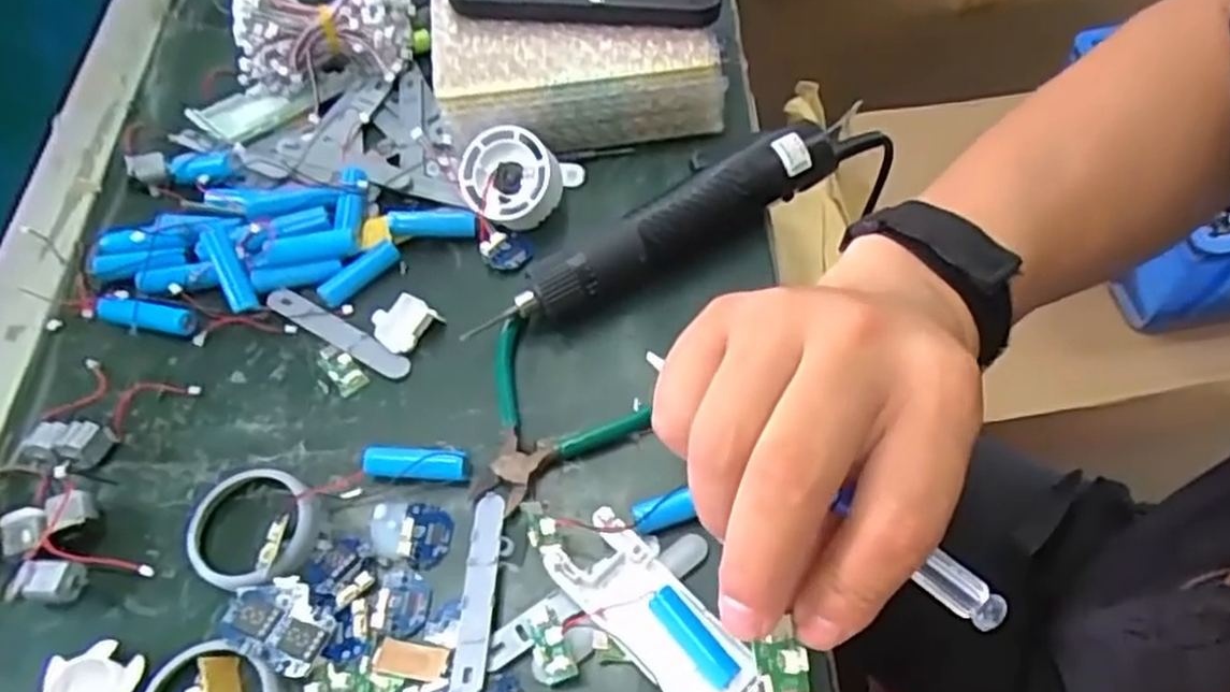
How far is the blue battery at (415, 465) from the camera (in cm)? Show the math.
Endpoints: (361, 463), (468, 466)
Actual size ≈ 5.3 cm
Apparent size = √((468 - 361)² + (466 - 463)²) = 107 px
Focal length ≈ 810 px
Depth = focal length · actual size / apparent size = 810 · 5.3 / 107 = 40.1 cm
